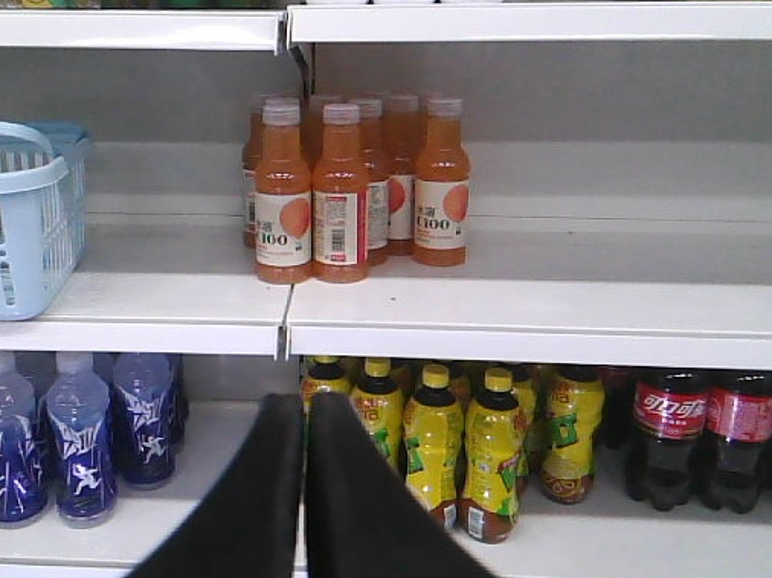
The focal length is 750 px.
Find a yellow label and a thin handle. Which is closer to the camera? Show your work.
Yellow label: pixel (432, 427), depth ≈ 84.9 cm
Thin handle: pixel (0, 130), depth ≈ 68.4 cm
Comparison: 68.4 < 84.9
Closer: thin handle
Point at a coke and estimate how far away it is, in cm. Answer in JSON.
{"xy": [672, 394], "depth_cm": 88.6}
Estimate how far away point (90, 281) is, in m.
0.86
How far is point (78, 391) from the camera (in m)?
0.88
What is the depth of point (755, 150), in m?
0.99
